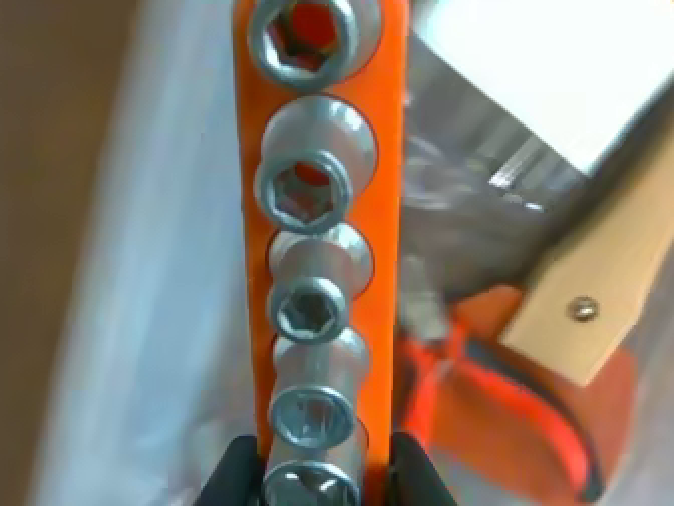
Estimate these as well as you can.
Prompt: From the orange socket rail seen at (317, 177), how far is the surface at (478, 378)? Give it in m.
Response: 0.173 m

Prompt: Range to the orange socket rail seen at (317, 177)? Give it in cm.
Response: 7.2 cm

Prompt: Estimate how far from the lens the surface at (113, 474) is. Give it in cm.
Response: 28.4 cm

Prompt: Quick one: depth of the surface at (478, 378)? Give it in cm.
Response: 22.9 cm

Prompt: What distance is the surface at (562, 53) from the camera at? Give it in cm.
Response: 19.1 cm

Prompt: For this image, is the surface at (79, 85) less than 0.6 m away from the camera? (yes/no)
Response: yes

